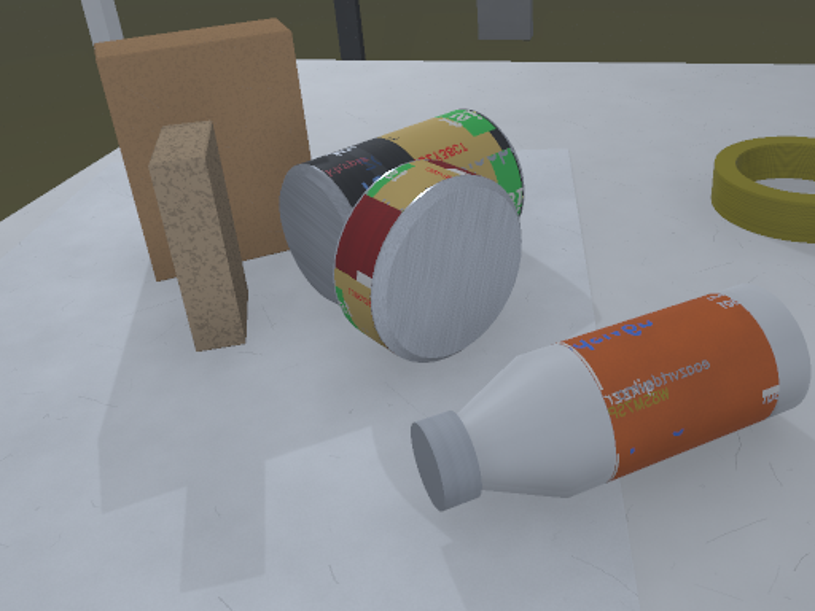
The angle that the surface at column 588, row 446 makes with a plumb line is 19°.
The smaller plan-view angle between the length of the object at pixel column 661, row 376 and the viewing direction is 73°.
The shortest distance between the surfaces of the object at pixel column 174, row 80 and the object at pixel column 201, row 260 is 3 cm.
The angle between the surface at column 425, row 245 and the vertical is 0°.
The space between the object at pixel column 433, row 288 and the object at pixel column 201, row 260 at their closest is 5 cm.
